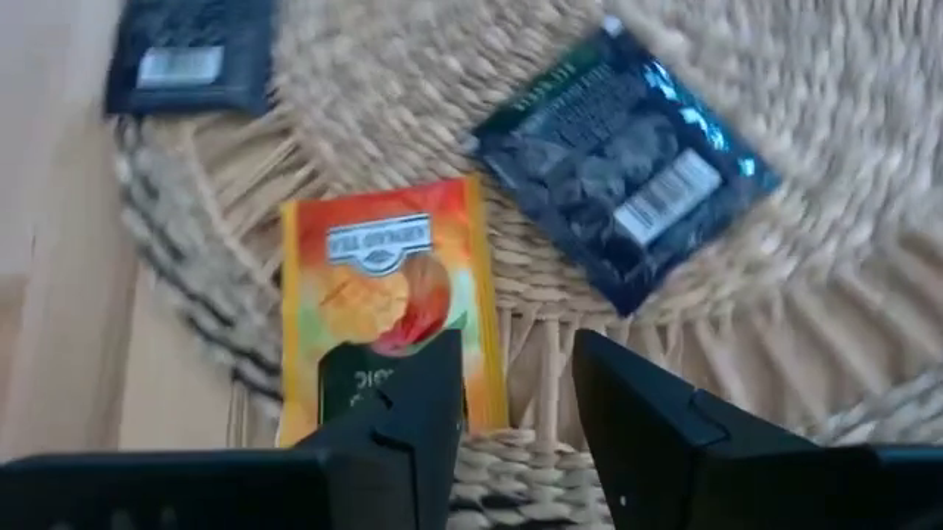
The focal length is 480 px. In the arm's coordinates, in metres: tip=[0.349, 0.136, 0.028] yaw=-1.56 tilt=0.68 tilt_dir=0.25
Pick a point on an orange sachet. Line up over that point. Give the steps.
Orange sachet: pixel (386, 287)
Spot straight below the gripper: (534, 363)
Offset right in the image ~ -0.041 m
Offset up in the image ~ 0.019 m
Image right, in the arm's axes = (cos(yaw), sin(yaw)) = (cos(-1.56), sin(-1.56)) = (0.011, -1.000)
Image up, in the arm's axes = (-sin(yaw), cos(yaw)) = (1.000, 0.011)
Move = offset right * image right + offset up * image up = -0.041 * (0.011, -1.000) + 0.019 * (1.000, 0.011) = (0.019, 0.041) m
Target = tip + move = (0.349, 0.136) + (0.019, 0.041) = (0.368, 0.177) m
Length of the move = sqrt(0.019**2 + 0.041**2) = 0.045 m
Lined up before moving (within 0.02 m)? 0.045 >= 0.02, so no
